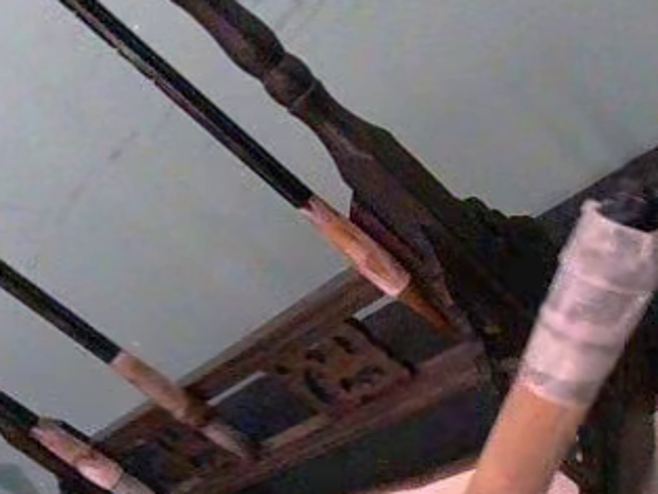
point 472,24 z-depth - 14.7 in
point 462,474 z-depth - 12.8 in
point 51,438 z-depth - 14.4 in
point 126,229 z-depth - 21.2 in
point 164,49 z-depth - 17.0 in
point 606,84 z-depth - 14.6 in
